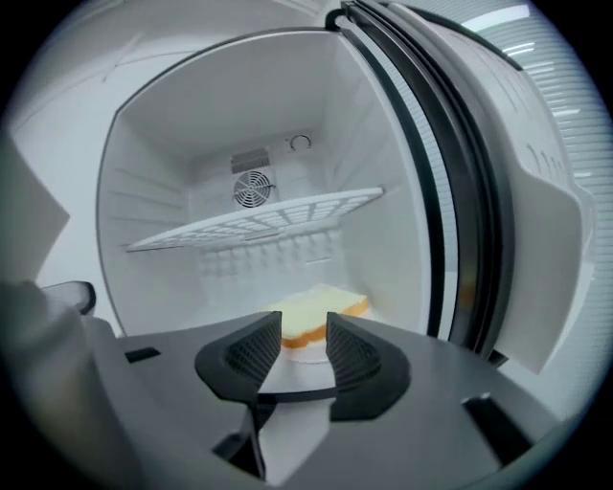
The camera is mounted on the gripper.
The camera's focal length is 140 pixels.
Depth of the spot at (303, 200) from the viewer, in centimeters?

around 13.2 centimeters

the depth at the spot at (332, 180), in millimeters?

around 284 millimeters

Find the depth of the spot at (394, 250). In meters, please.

around 0.135 meters

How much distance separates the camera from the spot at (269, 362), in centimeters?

around 9.5 centimeters

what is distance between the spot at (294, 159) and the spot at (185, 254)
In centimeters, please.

around 31.9 centimeters

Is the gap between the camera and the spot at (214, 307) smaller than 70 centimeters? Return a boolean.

true

